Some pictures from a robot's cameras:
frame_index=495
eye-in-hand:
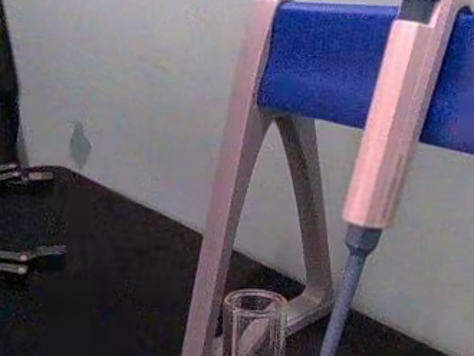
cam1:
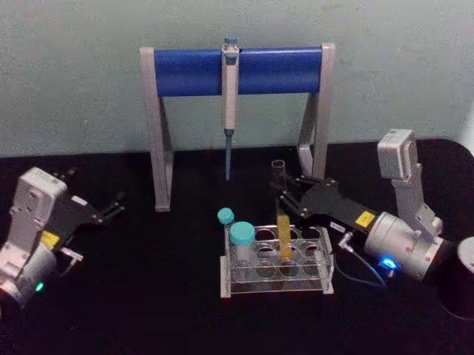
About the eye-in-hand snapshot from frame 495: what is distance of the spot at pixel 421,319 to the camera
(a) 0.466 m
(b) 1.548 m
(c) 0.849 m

a

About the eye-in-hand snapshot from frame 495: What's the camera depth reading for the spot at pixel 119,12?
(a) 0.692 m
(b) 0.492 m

a

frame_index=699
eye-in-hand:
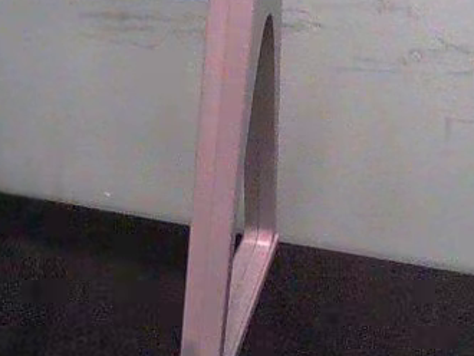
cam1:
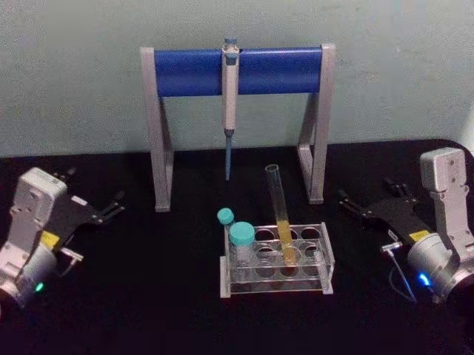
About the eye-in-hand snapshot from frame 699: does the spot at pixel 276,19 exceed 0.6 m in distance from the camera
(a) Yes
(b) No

b

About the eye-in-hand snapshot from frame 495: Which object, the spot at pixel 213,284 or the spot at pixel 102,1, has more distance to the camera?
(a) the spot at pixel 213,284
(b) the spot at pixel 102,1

b

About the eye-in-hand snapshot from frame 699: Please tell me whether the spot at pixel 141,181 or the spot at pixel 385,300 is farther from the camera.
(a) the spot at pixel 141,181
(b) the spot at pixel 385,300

a

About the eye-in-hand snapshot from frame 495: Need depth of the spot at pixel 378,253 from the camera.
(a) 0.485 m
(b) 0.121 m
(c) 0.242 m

a

